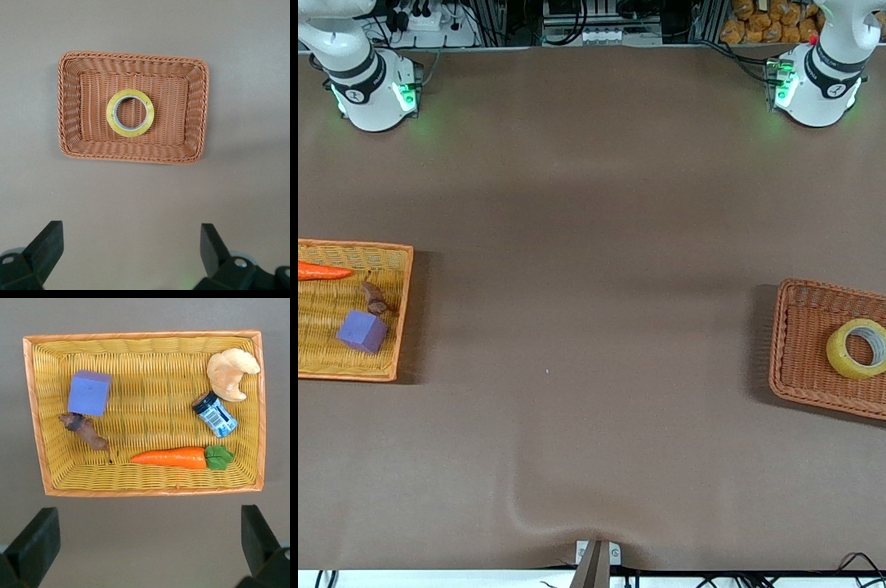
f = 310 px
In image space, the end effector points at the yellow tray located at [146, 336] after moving up.
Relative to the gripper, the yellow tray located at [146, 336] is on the left.
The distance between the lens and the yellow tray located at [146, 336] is 50.5 centimetres.
